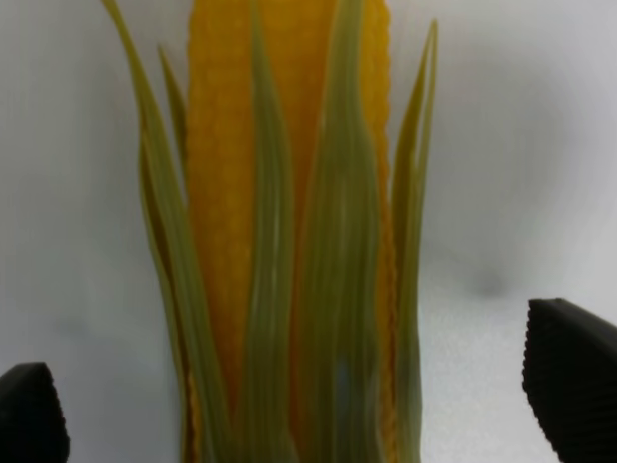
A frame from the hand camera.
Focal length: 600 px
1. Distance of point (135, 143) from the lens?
5.5 in
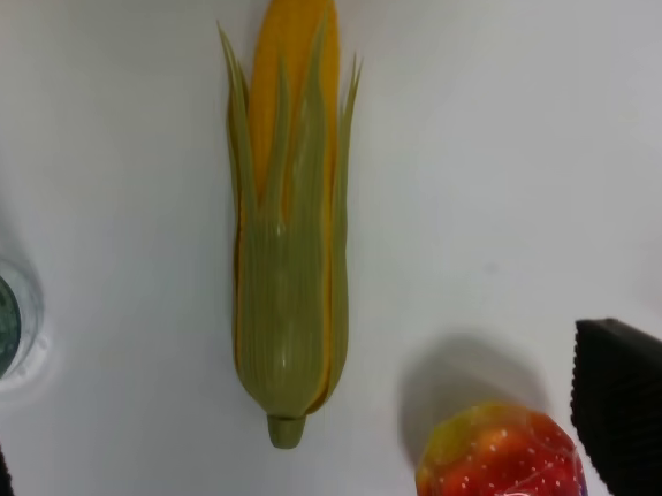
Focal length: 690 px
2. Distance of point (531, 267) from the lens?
12.3 in
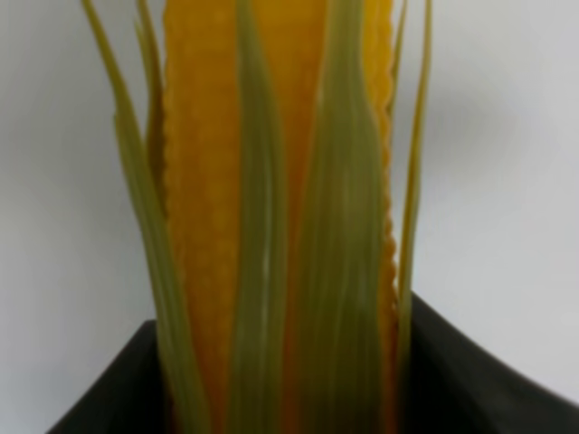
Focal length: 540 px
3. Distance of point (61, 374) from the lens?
6.9 in
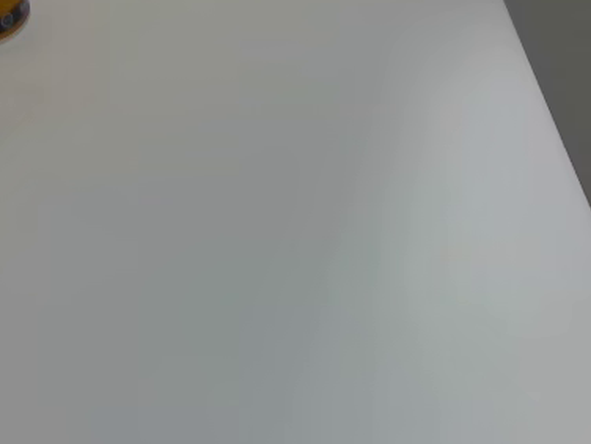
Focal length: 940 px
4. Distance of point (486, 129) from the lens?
18.4 in
